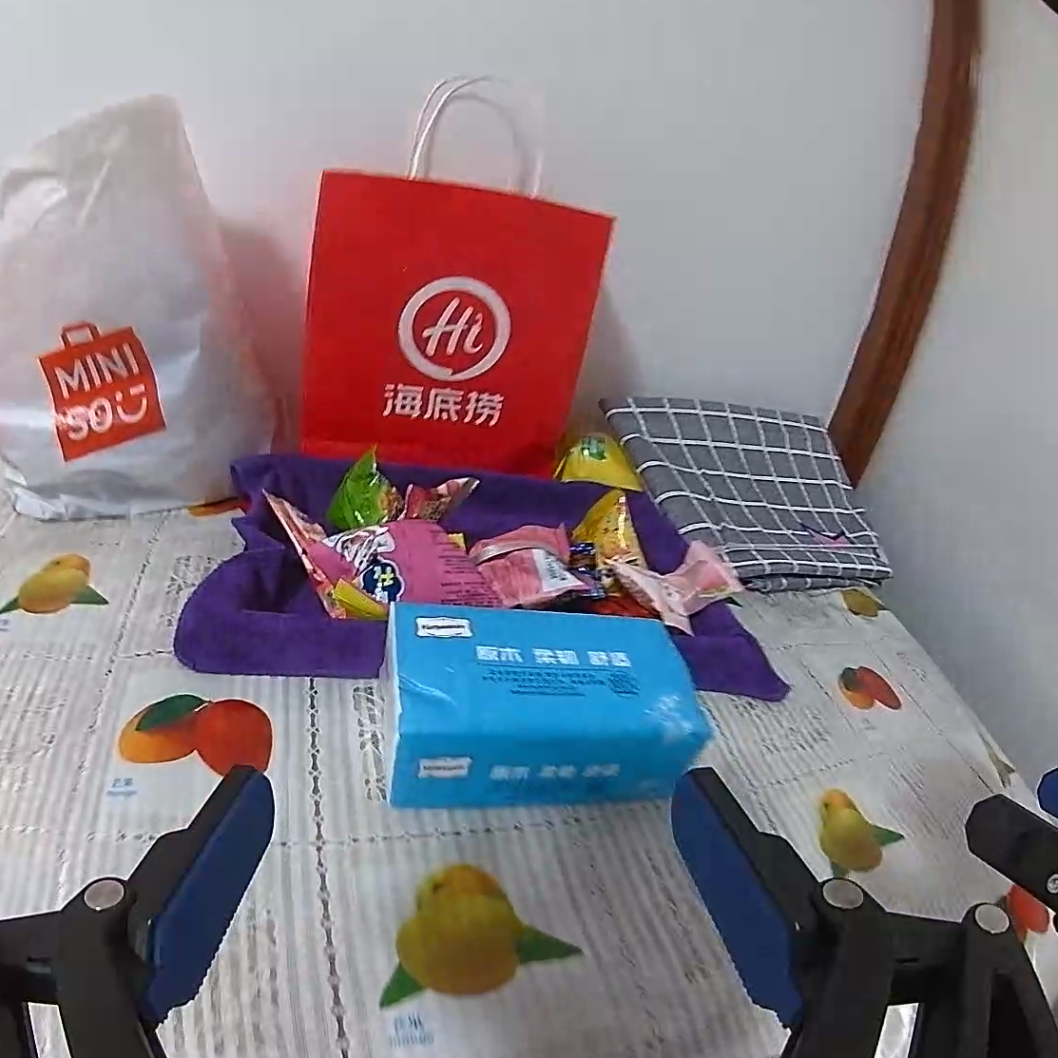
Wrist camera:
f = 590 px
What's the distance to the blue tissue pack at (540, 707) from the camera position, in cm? I'd say 25.5 centimeters.
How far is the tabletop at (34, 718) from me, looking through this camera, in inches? Looks like 9.9 inches.
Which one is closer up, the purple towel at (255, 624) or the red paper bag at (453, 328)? The purple towel.
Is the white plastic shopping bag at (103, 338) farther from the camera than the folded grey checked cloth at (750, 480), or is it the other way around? My answer is the folded grey checked cloth.
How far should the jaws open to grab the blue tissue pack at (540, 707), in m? Looks like 0.097 meters.
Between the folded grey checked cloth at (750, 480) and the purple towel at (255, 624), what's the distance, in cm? Just about 51.7 centimeters.
